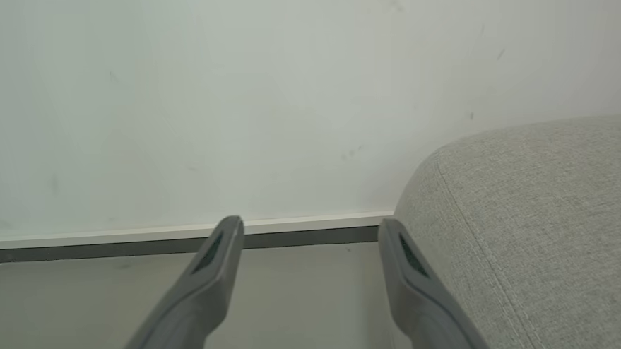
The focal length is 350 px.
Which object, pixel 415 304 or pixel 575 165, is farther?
pixel 575 165

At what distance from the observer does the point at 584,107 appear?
1.785ft

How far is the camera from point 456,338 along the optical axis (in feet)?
0.211

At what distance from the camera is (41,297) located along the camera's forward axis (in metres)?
0.666

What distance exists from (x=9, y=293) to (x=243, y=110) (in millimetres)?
639

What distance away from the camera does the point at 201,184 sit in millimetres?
646

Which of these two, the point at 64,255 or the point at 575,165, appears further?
the point at 64,255

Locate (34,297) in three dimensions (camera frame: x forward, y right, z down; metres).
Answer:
(0.668, -0.566, 0.249)

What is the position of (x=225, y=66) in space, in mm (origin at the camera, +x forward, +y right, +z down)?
(538, -130, -163)

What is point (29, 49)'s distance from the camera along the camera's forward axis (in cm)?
53.4

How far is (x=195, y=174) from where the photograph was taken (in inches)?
25.03

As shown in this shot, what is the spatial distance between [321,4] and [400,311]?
0.489 m

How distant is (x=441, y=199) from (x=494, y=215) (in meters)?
0.053

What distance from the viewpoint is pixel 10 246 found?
2.381ft

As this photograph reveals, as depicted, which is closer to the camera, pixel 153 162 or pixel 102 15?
pixel 102 15

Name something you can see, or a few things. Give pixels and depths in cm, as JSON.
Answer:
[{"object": "seat", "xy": [606, 241], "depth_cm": 17.9}]

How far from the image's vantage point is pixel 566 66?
51.5 centimetres

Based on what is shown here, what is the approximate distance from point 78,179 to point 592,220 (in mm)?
763
